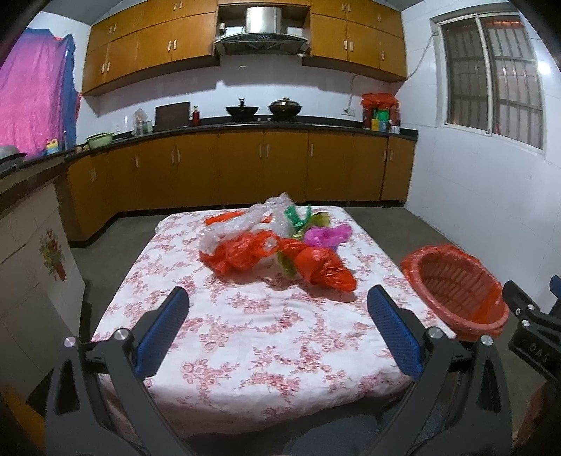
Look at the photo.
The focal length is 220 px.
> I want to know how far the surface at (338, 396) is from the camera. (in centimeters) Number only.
18.5
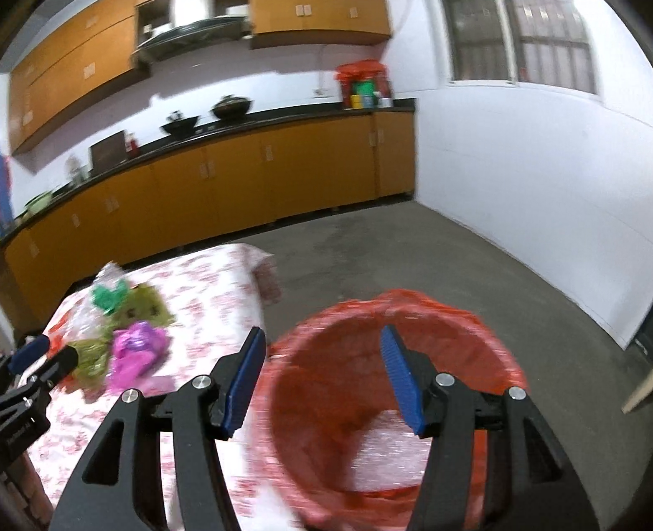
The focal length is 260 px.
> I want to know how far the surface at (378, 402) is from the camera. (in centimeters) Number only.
37.4
